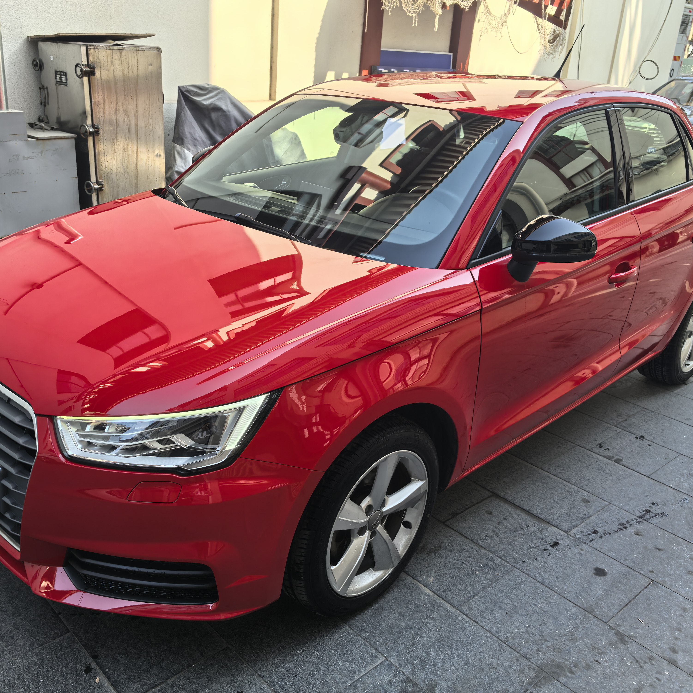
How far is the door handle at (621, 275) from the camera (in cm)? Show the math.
Endpoints: (608, 281), (637, 271)
Physical span ≈ 11.3 cm
Span in the image = sqrt((637 - 608)^2 + (281 - 271)^2) = 31 px
Focal length ≈ 720 px
Distance from the camera = focal length * physical span / span in the image = 720 * 11.3 / 31 = 262.5 cm
